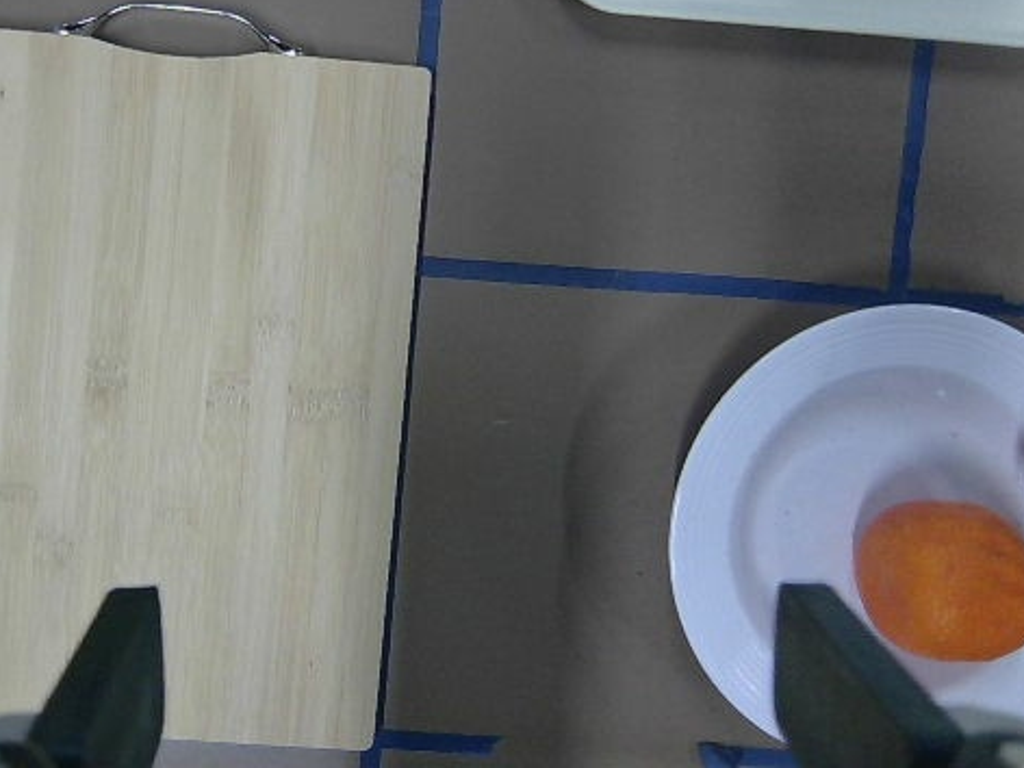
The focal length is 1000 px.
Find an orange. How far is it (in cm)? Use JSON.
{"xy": [951, 582], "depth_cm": 43.7}
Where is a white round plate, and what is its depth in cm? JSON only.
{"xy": [892, 404], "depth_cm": 48.6}
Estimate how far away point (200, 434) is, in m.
0.48
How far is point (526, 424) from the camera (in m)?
0.49
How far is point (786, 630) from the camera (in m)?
0.14
